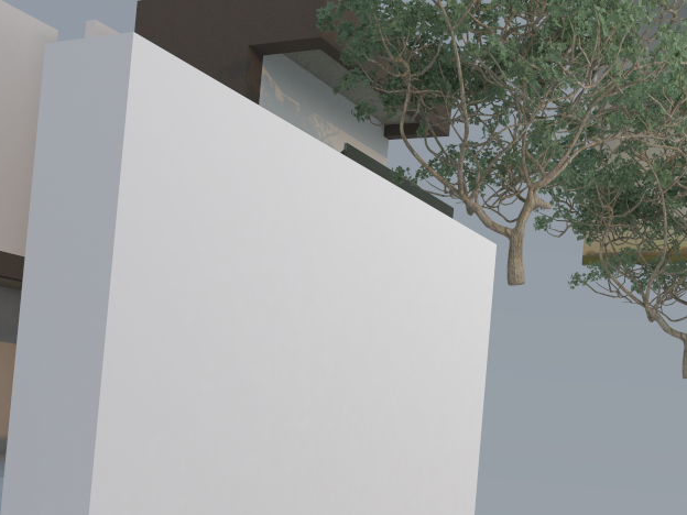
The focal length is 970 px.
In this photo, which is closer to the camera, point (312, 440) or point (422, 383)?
point (312, 440)

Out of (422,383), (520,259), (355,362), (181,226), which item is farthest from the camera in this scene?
(520,259)

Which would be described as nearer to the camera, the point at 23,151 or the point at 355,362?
the point at 355,362

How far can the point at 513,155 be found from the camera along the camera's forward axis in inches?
408

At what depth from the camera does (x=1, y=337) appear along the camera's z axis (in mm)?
13078

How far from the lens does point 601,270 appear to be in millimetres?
18265

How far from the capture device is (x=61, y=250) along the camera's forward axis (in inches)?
164

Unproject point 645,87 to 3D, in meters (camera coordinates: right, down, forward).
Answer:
(3.15, -1.76, 10.31)

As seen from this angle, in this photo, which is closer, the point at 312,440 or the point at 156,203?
the point at 156,203

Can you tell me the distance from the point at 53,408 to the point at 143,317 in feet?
1.72

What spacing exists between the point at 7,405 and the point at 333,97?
5.99 metres

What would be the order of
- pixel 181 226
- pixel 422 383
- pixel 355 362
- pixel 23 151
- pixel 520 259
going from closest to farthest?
pixel 181 226 → pixel 355 362 → pixel 422 383 → pixel 520 259 → pixel 23 151

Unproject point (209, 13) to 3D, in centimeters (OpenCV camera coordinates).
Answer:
(-157, -286, 1226)

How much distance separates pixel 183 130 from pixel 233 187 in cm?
42

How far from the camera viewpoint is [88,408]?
12.9 ft

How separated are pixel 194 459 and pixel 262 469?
0.56 metres

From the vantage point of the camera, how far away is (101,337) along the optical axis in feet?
13.0

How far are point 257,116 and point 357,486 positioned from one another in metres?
2.27

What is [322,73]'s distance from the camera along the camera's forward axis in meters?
13.0

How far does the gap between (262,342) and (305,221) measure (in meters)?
0.74

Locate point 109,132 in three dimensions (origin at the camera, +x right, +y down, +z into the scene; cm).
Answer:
(-95, -50, 414)

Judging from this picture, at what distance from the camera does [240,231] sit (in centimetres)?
477

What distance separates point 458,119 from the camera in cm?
1089
